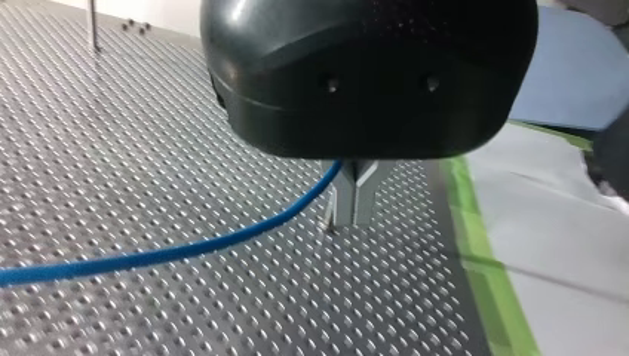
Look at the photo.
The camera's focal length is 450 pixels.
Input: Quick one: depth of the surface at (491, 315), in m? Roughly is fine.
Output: Its depth is about 0.44 m.
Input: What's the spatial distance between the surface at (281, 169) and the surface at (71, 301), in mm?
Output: roughly 277 mm
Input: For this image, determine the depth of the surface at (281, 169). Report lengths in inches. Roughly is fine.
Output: About 22 in.
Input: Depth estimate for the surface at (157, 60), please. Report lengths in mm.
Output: It's about 723 mm away.
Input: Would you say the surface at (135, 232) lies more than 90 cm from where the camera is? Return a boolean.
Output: False
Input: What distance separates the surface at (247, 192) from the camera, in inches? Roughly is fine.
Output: Somewhere near 20 in.
